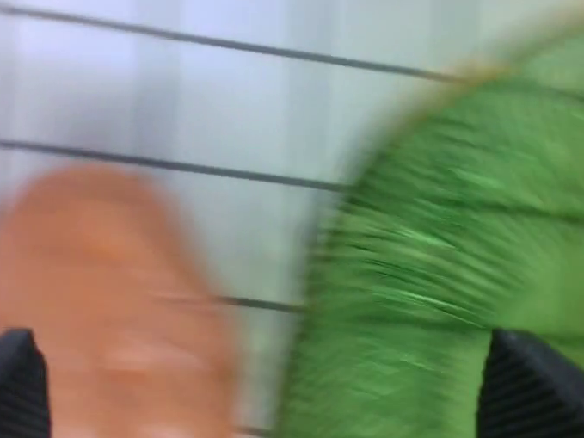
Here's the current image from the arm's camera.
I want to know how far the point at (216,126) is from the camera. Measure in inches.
Somewhere near 9.2 in.
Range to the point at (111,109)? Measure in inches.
Looks like 8.9 in.
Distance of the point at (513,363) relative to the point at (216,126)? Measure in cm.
Just about 14.6 cm.
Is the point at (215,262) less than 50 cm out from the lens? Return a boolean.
true
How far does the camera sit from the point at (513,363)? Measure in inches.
Roughly 4.2 in.
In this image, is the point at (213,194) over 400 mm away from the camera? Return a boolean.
false
